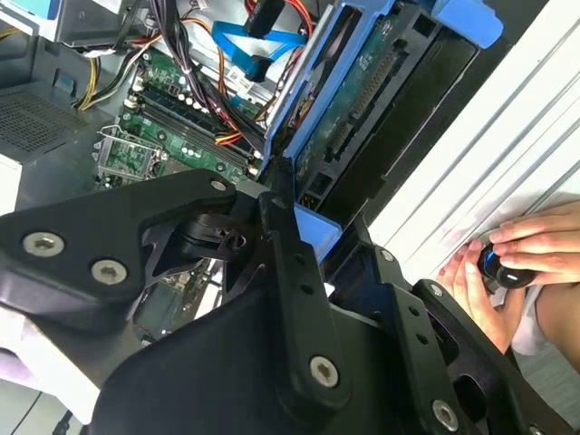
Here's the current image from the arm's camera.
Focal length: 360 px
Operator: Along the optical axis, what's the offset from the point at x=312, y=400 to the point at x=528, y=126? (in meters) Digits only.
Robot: 0.335
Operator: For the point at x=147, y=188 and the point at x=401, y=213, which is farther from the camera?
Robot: point at x=401, y=213
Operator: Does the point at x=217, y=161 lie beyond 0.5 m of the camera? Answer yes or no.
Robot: no
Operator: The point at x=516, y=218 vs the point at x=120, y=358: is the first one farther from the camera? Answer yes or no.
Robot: yes
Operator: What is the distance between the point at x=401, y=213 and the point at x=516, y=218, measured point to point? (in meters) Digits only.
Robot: 0.133
